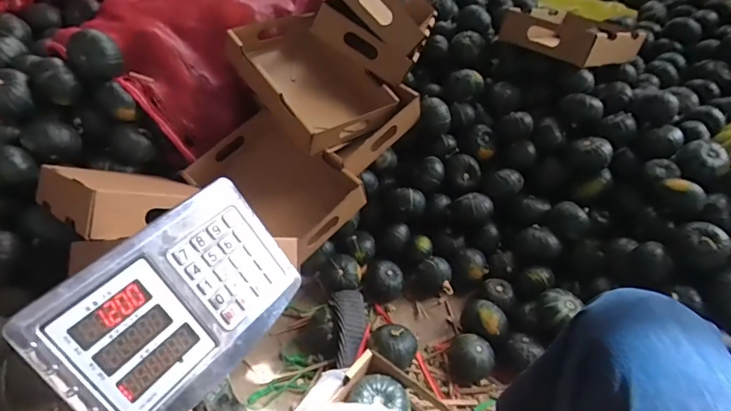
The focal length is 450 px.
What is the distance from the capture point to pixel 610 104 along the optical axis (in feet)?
3.150

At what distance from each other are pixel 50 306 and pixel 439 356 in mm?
609

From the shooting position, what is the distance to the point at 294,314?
835mm

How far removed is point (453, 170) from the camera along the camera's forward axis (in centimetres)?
94.7

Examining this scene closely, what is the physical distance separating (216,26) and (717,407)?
99.4cm

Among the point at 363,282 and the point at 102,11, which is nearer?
the point at 363,282

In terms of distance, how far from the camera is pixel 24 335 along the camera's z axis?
0.363m

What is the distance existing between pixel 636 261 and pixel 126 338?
788mm

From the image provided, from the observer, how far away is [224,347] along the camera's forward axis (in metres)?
0.461

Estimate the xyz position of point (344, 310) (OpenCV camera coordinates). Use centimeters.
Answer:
(-3.7, 18.2, 78.0)

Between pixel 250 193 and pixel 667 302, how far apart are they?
71.5 centimetres

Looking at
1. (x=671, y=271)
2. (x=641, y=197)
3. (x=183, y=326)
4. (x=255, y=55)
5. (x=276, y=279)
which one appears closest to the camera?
(x=183, y=326)

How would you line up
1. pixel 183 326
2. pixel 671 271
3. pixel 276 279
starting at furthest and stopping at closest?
1. pixel 671 271
2. pixel 276 279
3. pixel 183 326

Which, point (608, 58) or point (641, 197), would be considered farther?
point (608, 58)

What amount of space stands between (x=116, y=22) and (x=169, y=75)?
0.210 m

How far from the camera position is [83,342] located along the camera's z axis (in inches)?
15.33

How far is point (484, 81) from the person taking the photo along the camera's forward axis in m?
0.997

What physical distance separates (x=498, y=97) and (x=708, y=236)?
1.600 feet

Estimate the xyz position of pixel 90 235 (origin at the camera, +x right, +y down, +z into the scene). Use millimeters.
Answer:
(-370, 41, 606)

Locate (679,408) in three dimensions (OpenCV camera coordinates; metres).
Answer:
(0.237, 0.153, 0.341)

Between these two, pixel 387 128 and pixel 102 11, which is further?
pixel 102 11

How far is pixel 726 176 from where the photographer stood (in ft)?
2.582

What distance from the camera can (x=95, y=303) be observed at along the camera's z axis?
401mm
